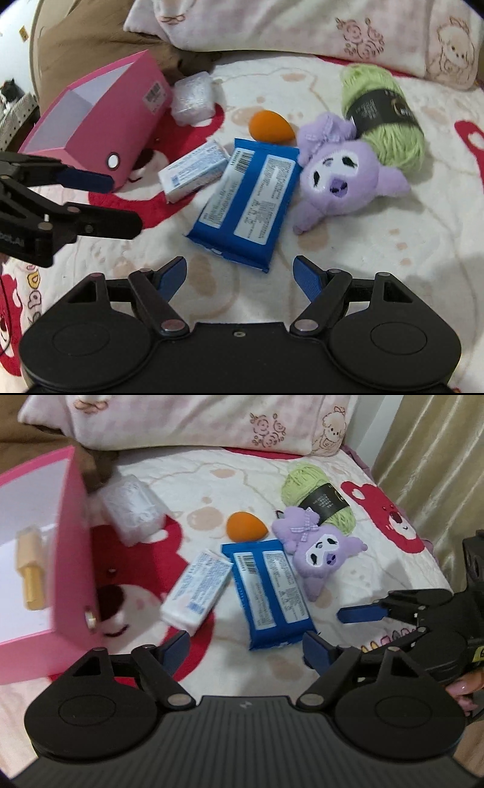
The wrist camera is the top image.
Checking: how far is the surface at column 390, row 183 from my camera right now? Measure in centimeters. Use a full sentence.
The camera is separated from the surface at column 390, row 183 by 13.8 cm.
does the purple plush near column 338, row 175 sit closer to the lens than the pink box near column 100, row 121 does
yes
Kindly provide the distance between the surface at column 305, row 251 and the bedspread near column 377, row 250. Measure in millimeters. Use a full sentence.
Going straight from the surface at column 305, row 251 to the bedspread near column 377, row 250 covers 65 mm.
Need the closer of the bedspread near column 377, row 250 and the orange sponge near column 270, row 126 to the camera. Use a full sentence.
The bedspread near column 377, row 250 and the orange sponge near column 270, row 126 differ in depth, and the closer of them is the bedspread.
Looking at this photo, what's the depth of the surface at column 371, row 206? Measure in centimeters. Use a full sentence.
In camera coordinates, the surface at column 371, row 206 has a depth of 18.1 cm.
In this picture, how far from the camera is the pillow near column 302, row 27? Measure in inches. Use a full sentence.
The distance from the camera to the pillow near column 302, row 27 is 9.8 in.
